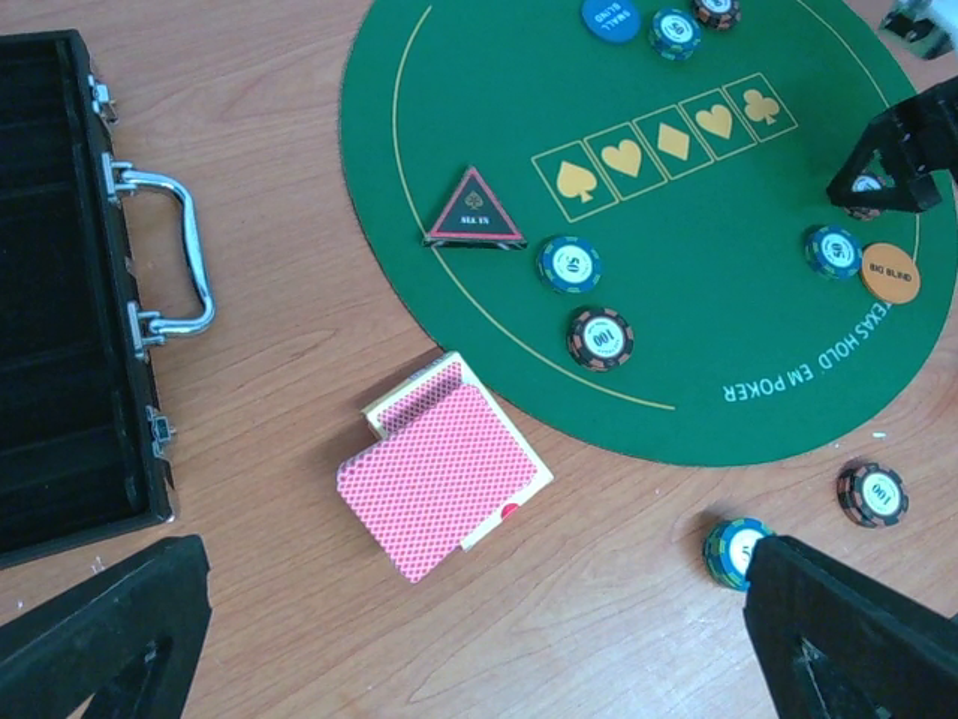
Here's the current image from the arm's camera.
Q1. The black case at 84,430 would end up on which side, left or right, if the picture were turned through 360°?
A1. left

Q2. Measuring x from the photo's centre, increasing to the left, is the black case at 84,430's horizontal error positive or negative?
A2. positive

